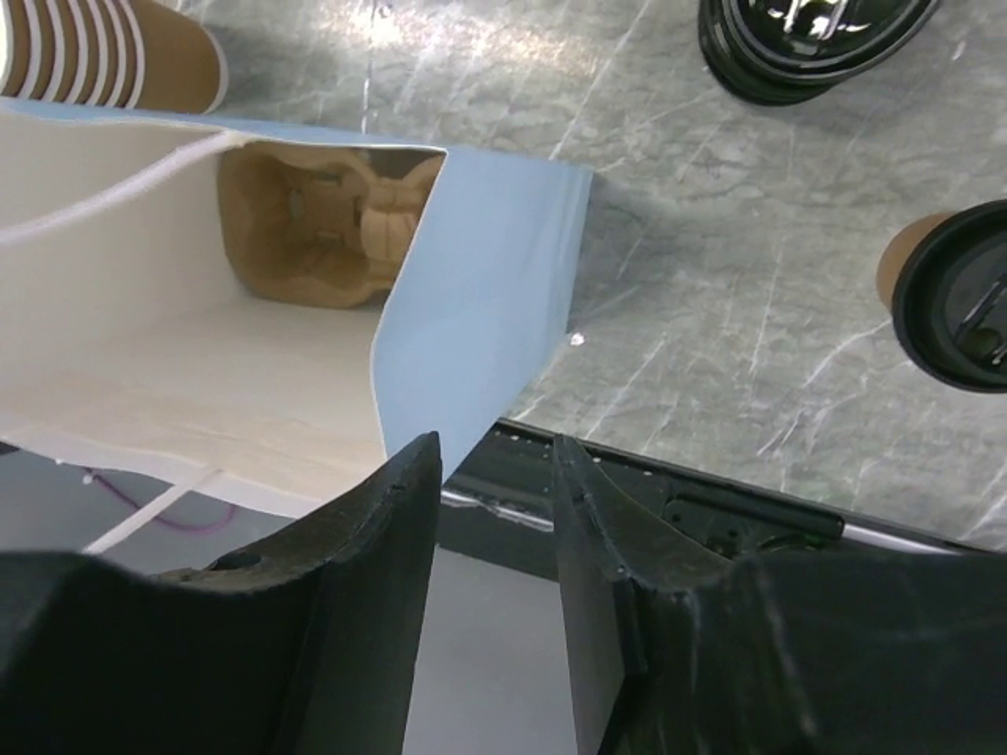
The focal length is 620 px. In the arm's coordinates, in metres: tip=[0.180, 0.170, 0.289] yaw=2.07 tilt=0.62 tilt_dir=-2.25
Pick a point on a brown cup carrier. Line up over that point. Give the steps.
Brown cup carrier: at (320, 220)
Where the gripper would land: (625, 276)
Gap right in the image ≈ -0.196 m
Gap up in the image ≈ 0.036 m
Image right, in the arm's axes = (cos(yaw), sin(yaw)) = (cos(2.07), sin(2.07)) = (-0.479, 0.878)
Image up, in the arm's axes = (-sin(yaw), cos(yaw)) = (-0.878, -0.479)
Move = gap right × image right + gap up × image up = -0.196 × (-0.479, 0.878) + 0.036 × (-0.878, -0.479) = (0.062, -0.189) m
Target = tip + move = (0.180, 0.170) + (0.062, -0.189) = (0.242, -0.019) m
Distance to move = √(0.062² + (-0.189)²) = 0.199 m
Lined up to begin with (within 0.02 m)? 0.199 ≥ 0.02, so no
